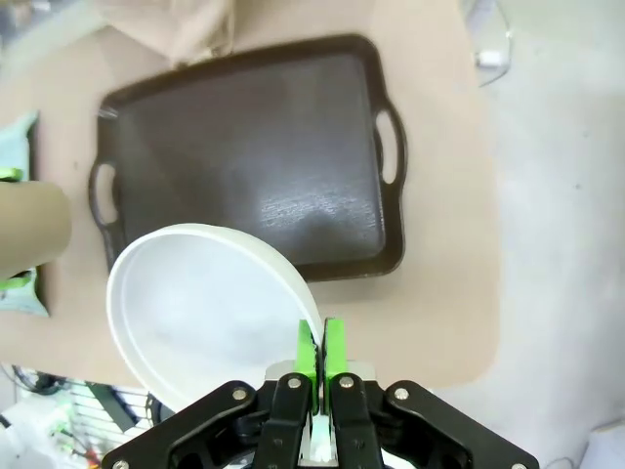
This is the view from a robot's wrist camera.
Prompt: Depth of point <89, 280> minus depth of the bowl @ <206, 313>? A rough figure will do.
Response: From the viewpoint, point <89, 280> is farther than the bowl @ <206, 313> by approximately 35 centimeters.

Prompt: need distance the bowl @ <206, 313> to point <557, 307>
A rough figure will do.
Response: The distance of the bowl @ <206, 313> from point <557, 307> is about 138 centimeters.

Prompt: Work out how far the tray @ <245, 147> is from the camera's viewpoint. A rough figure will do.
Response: The tray @ <245, 147> is at a depth of 43 centimeters.

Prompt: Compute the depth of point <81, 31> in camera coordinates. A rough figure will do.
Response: The scene depth at point <81, 31> is 48 centimeters.

